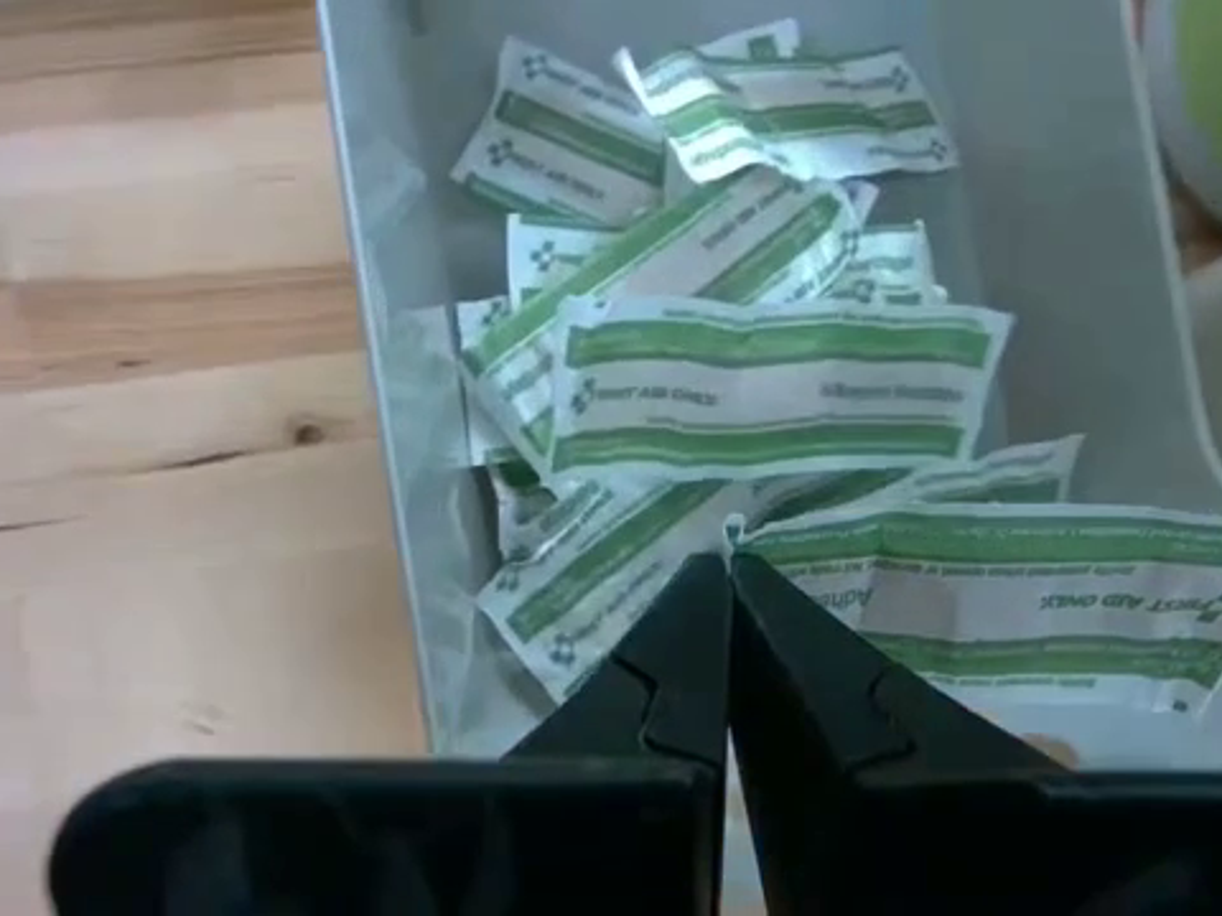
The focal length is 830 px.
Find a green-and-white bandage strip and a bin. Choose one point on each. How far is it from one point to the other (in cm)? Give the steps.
Green-and-white bandage strip: pixel (1034, 601), depth ≈ 13.4 cm
Bin: pixel (1045, 215), depth ≈ 17.3 cm
Offset across the image ≈ 7.8 cm
Depth offset = 17.3 − 13.4 = 3.9 cm
Distance = √(offset across the image² + depth offset²) = √(7.8² + 3.9²) = 8.7 cm
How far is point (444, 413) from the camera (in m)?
0.143
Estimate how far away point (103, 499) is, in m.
0.176
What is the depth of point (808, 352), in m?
0.151
